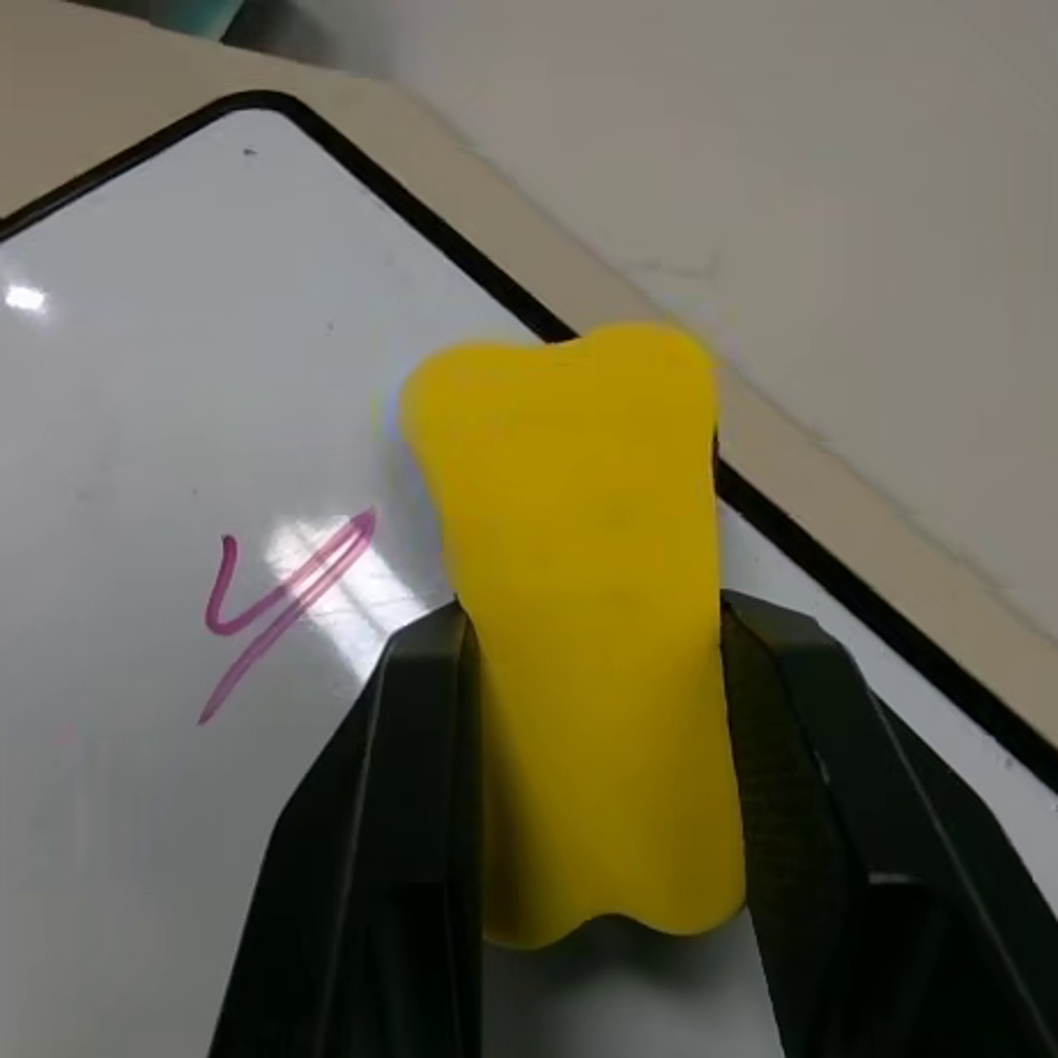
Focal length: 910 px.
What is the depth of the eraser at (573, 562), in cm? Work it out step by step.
Real span ≈ 6.2 cm
Edges: (553, 345), (607, 915)
Apparent span = √((607 − 553)² + (915 − 345)²) = 573 px
Depth = focal length × real span ÷ apparent span = 910 × 6.2 ÷ 573 = 9.8 cm
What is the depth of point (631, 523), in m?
0.097
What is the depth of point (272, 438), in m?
0.140
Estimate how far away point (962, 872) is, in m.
0.062
